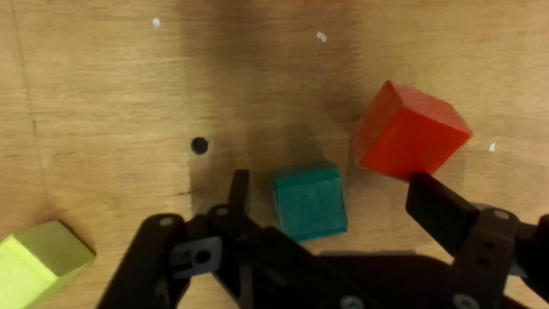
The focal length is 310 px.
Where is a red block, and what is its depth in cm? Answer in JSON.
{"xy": [414, 133], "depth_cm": 13.0}
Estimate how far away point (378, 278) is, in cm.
8.6
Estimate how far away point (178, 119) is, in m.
0.163
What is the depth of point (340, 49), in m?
0.165
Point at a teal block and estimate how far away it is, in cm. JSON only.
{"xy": [311, 206], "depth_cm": 14.5}
